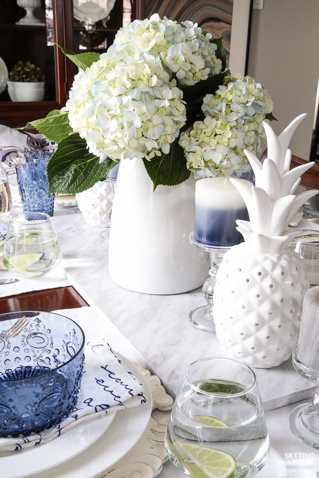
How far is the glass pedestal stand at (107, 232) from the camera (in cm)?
111.5
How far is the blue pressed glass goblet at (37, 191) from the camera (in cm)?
120.1
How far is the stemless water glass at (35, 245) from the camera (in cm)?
90.5
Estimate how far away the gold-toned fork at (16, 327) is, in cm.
58.0
